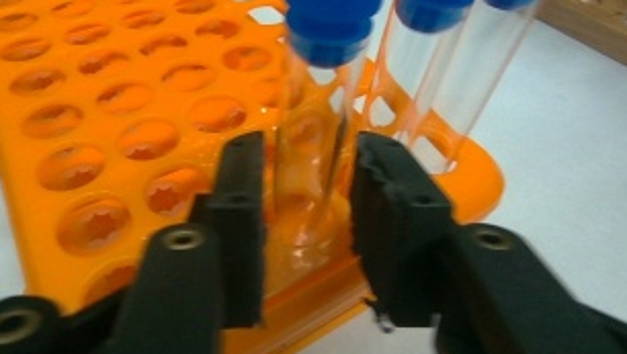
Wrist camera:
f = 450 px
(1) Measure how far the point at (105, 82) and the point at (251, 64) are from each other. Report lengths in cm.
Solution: 5.1 centimeters
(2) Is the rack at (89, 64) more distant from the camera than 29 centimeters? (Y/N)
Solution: N
